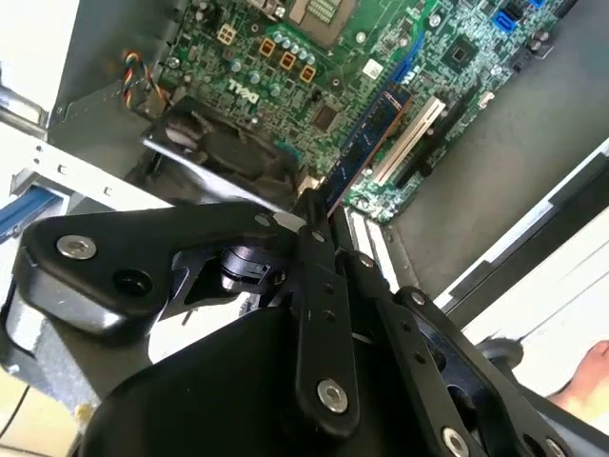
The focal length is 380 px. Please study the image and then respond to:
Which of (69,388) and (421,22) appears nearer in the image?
(69,388)

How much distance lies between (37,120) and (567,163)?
0.955 ft

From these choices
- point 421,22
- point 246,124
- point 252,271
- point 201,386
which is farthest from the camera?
point 246,124

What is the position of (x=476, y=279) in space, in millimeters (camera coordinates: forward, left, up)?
(221, -102, -31)

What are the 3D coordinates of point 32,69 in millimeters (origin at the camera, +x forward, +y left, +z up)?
(168, 122, 72)

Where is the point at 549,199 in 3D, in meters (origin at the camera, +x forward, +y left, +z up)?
(0.196, -0.130, 0.015)

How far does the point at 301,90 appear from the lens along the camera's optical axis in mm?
311

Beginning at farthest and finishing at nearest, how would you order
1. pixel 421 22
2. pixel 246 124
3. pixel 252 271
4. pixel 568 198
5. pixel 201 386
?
pixel 246 124
pixel 421 22
pixel 568 198
pixel 252 271
pixel 201 386

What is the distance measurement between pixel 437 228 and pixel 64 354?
0.951 feet

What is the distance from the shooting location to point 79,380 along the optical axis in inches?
2.43

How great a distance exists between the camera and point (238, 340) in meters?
0.07

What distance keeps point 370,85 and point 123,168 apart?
0.21m

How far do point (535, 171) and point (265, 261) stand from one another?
216 millimetres

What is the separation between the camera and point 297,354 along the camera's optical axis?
0.07m

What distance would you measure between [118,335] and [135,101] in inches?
9.17

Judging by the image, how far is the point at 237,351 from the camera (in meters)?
0.07

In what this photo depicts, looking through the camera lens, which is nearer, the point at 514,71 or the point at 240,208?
the point at 240,208

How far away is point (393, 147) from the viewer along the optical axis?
0.33m

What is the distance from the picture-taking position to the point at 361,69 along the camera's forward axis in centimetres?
30.2

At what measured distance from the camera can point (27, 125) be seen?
0.17 m

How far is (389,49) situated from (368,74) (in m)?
0.02

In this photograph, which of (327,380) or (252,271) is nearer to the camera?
(327,380)

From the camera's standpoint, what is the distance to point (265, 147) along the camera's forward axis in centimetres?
27.5
